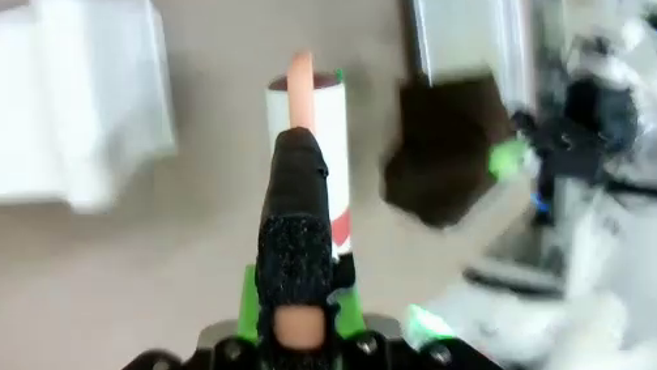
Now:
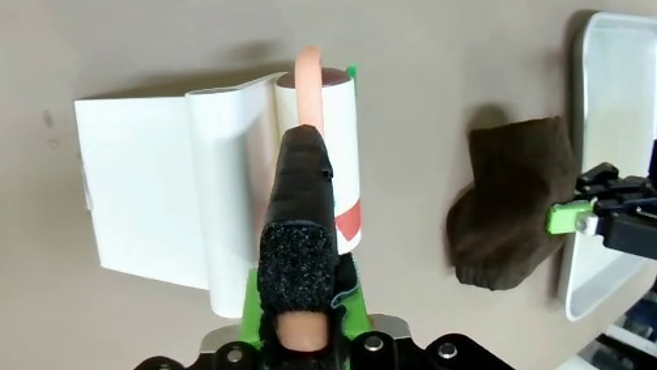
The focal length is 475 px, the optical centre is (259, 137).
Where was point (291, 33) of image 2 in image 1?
out of view
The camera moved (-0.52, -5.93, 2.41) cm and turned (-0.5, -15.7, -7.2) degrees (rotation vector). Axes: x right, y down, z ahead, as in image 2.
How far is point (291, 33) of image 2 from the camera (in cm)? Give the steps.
Match in image 1: out of view, so can't triangulate
Estimated depth: about 29.7 cm
